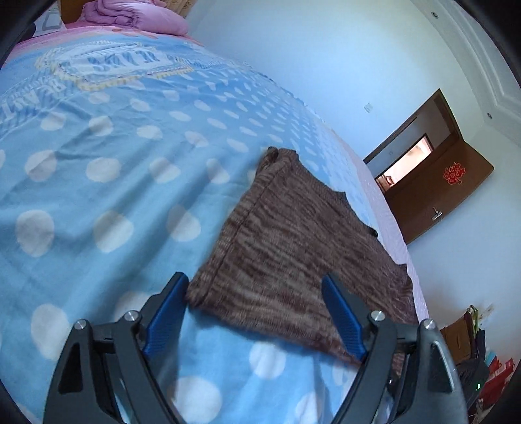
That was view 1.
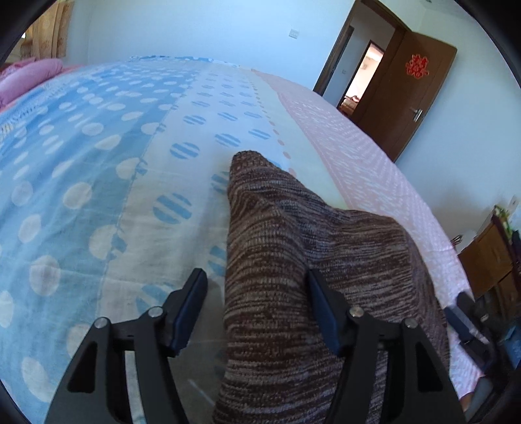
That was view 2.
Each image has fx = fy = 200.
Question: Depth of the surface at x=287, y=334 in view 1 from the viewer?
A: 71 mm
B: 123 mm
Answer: B

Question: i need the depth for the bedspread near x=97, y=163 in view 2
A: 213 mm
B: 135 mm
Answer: B

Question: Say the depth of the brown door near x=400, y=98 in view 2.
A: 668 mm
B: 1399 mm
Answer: B

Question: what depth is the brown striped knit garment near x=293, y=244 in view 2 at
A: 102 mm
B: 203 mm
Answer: A

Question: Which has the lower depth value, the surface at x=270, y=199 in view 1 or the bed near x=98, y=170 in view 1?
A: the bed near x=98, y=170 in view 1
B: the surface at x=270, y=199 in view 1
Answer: A

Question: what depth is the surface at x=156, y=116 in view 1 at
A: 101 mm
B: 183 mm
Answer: B

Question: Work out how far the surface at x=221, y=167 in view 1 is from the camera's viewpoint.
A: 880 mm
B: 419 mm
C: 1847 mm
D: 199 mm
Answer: D

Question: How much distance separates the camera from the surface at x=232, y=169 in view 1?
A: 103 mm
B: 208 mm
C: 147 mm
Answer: B

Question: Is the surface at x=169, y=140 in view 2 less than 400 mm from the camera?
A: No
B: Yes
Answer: B

